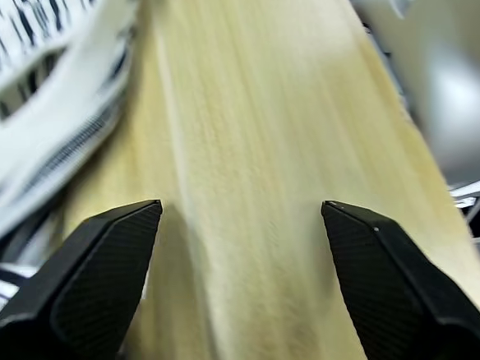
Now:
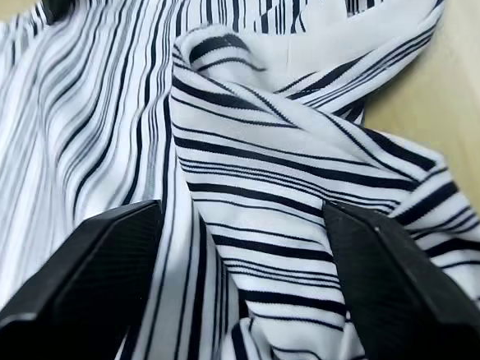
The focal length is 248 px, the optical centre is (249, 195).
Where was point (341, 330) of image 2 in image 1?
out of view
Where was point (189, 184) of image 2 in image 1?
out of view
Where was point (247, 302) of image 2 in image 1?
out of view
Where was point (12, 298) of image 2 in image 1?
on the gripper
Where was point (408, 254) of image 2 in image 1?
on the gripper
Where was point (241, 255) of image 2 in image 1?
out of view
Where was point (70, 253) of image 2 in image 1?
on the gripper
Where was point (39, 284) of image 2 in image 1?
on the gripper
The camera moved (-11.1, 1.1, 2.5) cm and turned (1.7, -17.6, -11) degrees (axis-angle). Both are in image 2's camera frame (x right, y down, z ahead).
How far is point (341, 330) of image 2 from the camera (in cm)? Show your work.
Same point in image 1: out of view, so can't triangulate
Depth ≈ 7.8 cm
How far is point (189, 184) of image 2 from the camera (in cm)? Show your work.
Same point in image 1: out of view, so can't triangulate
Depth ≈ 10.1 cm
